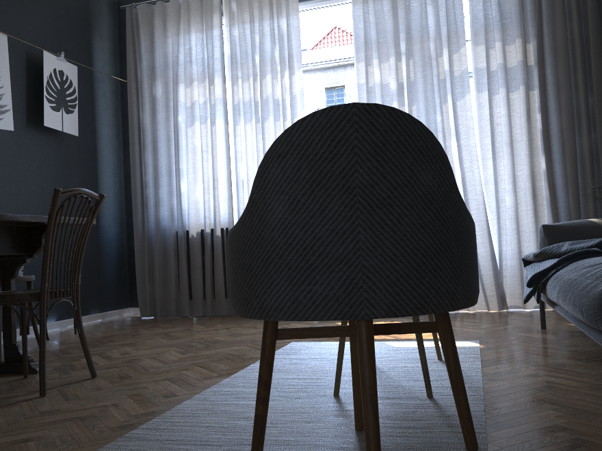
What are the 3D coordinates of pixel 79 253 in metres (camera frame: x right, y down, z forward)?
(-0.95, 0.12, 2.60)

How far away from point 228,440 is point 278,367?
3.32 feet

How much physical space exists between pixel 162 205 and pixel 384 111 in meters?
4.25

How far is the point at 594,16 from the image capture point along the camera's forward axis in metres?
4.32

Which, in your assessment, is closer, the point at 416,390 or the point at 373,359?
the point at 373,359

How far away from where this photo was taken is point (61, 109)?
4.58m

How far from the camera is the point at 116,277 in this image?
5.35m

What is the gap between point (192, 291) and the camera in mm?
5142

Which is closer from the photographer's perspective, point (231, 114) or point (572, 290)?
point (572, 290)

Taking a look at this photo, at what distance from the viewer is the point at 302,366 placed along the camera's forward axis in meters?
2.66

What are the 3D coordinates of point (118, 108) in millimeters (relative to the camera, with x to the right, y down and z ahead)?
(-1683, -1083, 5561)

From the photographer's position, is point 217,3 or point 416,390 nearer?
point 416,390

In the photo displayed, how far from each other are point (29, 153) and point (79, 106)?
788 mm

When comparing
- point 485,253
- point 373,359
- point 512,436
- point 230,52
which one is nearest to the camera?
point 373,359

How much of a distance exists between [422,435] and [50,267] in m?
1.60

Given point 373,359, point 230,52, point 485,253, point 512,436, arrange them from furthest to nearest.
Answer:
point 230,52, point 485,253, point 512,436, point 373,359

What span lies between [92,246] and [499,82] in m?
3.48

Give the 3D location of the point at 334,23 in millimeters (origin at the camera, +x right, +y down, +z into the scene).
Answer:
(293, -1757, 5278)

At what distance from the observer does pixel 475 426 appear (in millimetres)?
1673

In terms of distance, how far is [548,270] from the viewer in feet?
8.97

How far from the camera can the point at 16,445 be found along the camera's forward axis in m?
1.70

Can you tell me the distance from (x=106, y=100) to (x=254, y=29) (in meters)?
1.48

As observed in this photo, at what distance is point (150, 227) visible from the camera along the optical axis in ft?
17.4
